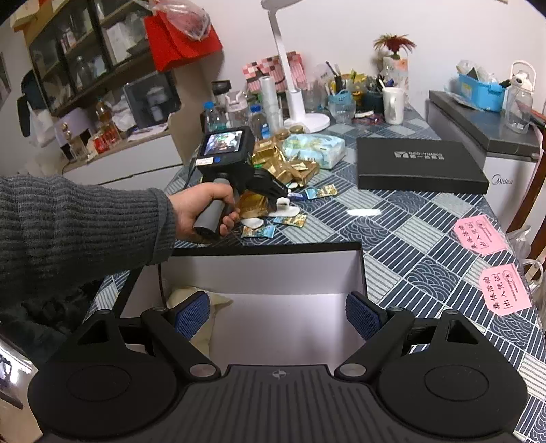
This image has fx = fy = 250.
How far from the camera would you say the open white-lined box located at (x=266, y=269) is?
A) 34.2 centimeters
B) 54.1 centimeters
A
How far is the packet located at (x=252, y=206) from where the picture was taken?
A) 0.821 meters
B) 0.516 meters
B
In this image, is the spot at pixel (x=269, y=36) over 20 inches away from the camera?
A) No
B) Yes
B
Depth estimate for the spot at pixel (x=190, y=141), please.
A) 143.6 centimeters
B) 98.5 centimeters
B
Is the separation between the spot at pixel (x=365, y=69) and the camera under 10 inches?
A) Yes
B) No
B
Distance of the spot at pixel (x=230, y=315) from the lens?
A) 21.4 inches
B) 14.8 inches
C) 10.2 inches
B
